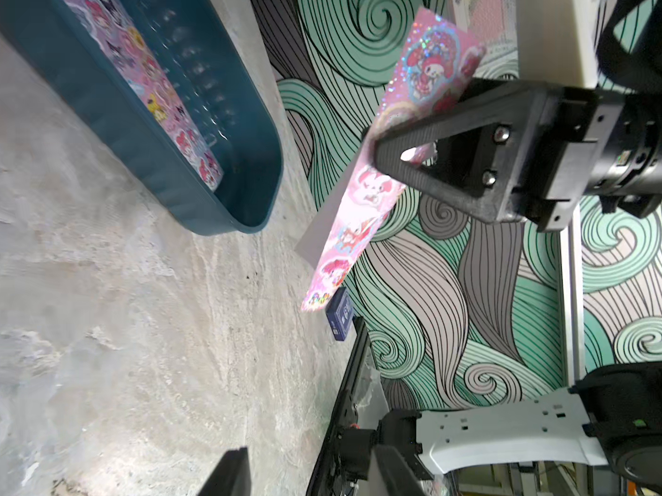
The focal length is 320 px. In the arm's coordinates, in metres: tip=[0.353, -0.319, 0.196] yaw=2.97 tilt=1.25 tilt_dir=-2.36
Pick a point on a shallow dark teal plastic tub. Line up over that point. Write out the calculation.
Shallow dark teal plastic tub: at (176, 20)
Where the gripper would land: (24, 447)
Error right in the image ≈ -0.002 m
Error up in the image ≈ 0.337 m
Image right, in the arm's axes = (cos(yaw), sin(yaw)) = (cos(2.97), sin(2.97)) = (-0.985, 0.171)
Image up, in the arm's axes = (-sin(yaw), cos(yaw)) = (-0.171, -0.985)
Move = error right × image right + error up × image up = -0.002 × (-0.985, 0.171) + 0.337 × (-0.171, -0.985) = (-0.056, -0.332) m
Target = tip + move = (0.353, -0.319) + (-0.056, -0.332) = (0.297, -0.651) m
Length of the move = √((-0.056)² + (-0.332)²) = 0.337 m
Already lined up (within 0.02 m)? 0.337 ≥ 0.02, so no
